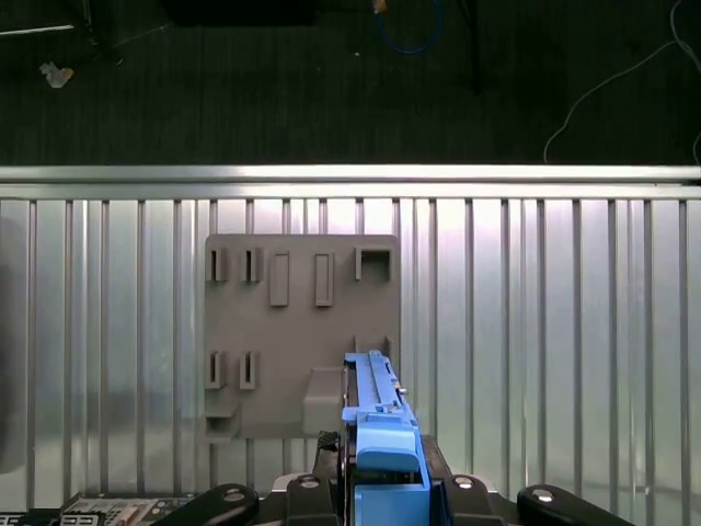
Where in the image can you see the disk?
(378,421)

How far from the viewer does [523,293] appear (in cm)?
47.5

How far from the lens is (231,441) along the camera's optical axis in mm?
467

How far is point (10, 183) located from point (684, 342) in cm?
76.7

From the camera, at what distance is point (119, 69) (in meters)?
1.298

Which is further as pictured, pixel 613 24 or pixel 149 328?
pixel 613 24

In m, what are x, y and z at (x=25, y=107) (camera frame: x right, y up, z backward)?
(-0.983, 0.485, -1.294)

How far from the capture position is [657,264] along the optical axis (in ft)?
1.566

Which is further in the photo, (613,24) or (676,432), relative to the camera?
(613,24)

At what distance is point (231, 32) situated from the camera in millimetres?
1299

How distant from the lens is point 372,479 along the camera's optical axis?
0.116m

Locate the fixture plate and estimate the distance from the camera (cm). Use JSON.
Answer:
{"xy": [301, 330], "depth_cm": 45.9}

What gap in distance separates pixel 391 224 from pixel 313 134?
916mm

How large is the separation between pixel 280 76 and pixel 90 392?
3.617 feet

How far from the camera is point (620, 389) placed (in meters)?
0.475

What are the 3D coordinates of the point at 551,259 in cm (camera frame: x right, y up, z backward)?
(22.1, 1.0, -47.6)

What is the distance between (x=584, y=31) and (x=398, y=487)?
160.4 centimetres

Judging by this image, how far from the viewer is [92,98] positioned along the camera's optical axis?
4.261ft
